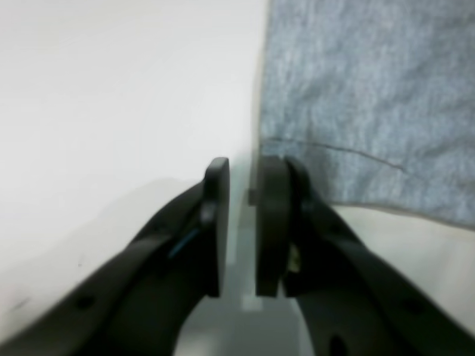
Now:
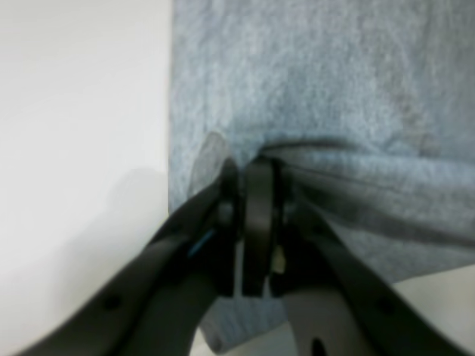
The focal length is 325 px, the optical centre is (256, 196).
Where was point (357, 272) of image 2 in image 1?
on the gripper
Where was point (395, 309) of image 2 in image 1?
on the gripper
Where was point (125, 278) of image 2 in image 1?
on the gripper
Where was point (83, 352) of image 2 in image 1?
on the gripper
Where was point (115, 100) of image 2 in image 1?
out of view
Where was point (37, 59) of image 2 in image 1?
out of view
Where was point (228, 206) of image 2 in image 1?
on the gripper
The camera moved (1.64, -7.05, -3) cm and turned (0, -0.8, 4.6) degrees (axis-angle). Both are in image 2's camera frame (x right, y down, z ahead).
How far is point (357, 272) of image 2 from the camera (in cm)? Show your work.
In image 1: it moves with the camera, so can't triangulate
Estimated depth ~ 7.2 cm
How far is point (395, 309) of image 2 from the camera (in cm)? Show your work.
In image 1: it moves with the camera, so can't triangulate
Estimated depth ~ 6.2 cm
